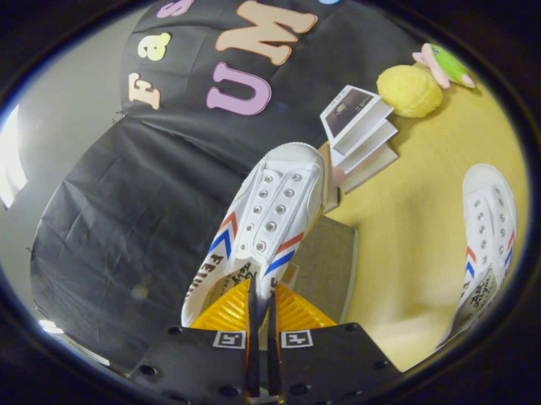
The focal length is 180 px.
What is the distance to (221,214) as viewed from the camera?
39.79 inches

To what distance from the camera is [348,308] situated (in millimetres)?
237

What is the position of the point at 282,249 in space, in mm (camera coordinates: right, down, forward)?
(8, 37, 123)

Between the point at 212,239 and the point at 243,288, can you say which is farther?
the point at 212,239

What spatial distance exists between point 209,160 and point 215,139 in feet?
0.511

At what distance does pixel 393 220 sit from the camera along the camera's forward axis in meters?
0.270

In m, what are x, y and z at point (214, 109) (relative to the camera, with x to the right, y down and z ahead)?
(-0.311, -0.612, 0.892)

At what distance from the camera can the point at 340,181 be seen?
0.429 meters

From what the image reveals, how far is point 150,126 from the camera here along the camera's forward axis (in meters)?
1.107

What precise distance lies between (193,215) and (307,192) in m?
0.936

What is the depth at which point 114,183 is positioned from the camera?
842mm

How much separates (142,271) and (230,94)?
3.713 ft

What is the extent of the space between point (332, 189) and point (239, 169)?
81.9cm

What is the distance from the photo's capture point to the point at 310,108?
755 mm

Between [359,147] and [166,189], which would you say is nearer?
[359,147]

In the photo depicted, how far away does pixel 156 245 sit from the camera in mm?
799

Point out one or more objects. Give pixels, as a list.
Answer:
- yellow table [422, 236]
- yellow ball [408, 90]

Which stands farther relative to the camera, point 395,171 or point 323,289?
point 395,171
